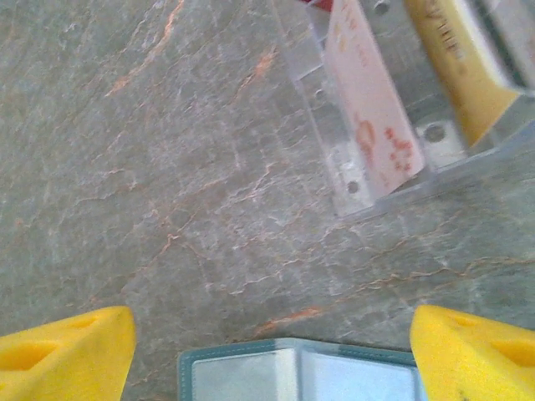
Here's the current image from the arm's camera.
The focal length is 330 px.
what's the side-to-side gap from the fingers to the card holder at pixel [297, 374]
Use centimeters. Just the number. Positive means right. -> +1.6
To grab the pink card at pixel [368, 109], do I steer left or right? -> right
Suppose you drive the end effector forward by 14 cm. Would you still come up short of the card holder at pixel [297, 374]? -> no
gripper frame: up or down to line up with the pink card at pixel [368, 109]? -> up
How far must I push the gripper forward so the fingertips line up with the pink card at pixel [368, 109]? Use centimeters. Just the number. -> 7.4
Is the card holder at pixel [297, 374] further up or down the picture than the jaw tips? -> down
